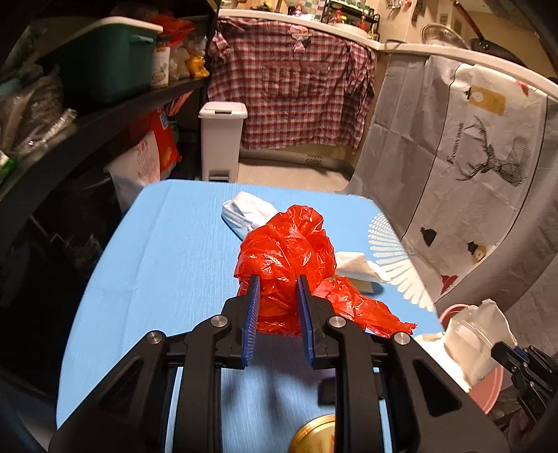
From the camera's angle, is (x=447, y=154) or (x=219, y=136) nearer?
(x=447, y=154)

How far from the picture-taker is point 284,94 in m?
0.878

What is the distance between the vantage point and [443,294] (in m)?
0.450

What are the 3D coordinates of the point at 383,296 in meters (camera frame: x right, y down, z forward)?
(0.138, 0.093, 0.251)

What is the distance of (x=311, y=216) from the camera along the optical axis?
14.7 cm

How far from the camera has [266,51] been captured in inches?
28.49

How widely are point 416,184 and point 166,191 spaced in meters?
0.708

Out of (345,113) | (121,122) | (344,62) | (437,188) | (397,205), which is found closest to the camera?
(121,122)

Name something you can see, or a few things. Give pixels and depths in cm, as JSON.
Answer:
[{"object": "blue table", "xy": [157, 261], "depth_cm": 22.9}, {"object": "crumpled red plastic bag", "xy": [289, 258], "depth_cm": 12.7}]

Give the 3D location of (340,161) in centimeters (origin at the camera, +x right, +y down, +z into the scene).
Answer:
(36.0, -38.8, 119.7)

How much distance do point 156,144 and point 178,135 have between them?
17.27 inches

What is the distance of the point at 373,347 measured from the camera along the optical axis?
0.218 ft

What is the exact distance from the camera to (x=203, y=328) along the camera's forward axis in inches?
2.77

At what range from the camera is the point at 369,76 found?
79.5 centimetres

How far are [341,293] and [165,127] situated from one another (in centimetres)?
73.1

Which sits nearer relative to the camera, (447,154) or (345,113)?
(447,154)

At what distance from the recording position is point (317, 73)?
816 mm

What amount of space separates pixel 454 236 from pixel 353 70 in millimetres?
846
